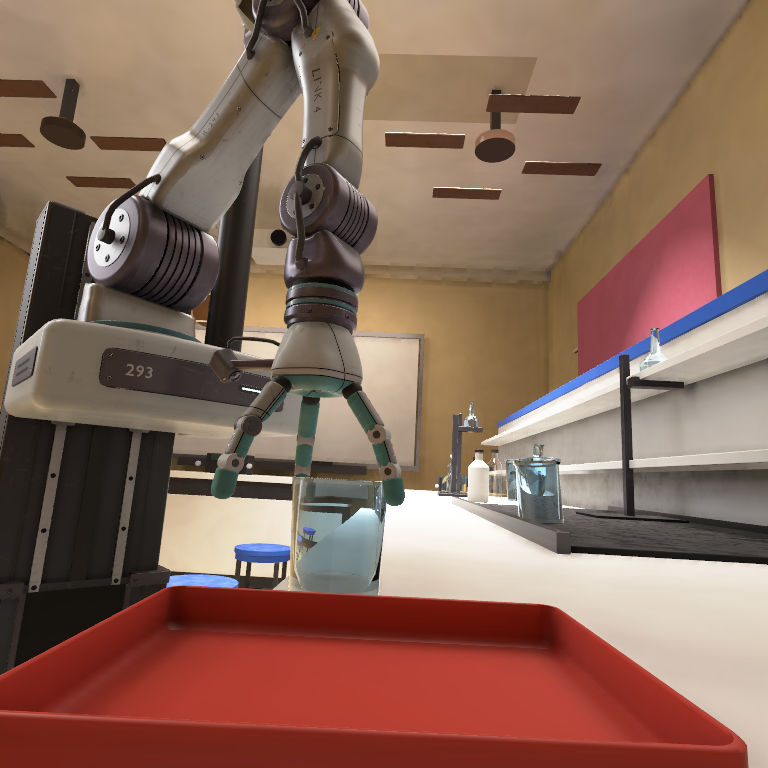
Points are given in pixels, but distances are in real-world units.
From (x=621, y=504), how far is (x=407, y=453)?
4014 millimetres

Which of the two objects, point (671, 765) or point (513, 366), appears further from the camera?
point (513, 366)

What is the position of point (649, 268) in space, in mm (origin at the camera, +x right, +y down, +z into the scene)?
(1873, -815, 3596)

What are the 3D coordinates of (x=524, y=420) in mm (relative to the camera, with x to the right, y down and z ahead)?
(991, 257, 3593)

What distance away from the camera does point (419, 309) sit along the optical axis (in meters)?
6.279

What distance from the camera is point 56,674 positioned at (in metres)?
0.182

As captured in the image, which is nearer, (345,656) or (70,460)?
(345,656)

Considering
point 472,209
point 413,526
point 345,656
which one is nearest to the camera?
point 345,656

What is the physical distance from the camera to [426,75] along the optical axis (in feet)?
10.810

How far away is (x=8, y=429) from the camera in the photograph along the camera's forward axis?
55.5 cm

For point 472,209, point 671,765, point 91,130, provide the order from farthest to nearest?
1. point 472,209
2. point 91,130
3. point 671,765

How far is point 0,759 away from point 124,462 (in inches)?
21.51

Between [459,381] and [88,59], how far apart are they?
4480mm

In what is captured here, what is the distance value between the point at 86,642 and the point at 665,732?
216 millimetres

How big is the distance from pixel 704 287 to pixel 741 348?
2.103m

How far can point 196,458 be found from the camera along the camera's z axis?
19.416 feet

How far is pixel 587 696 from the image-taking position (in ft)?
0.722

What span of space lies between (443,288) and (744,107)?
12.551 ft

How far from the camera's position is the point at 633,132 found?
3.714 meters

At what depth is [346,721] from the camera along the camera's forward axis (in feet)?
0.610

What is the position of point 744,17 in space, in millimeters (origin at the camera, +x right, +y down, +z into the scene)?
(1924, -1956, 2721)

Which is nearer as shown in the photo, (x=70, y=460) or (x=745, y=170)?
(x=70, y=460)

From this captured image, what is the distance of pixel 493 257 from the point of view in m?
5.891
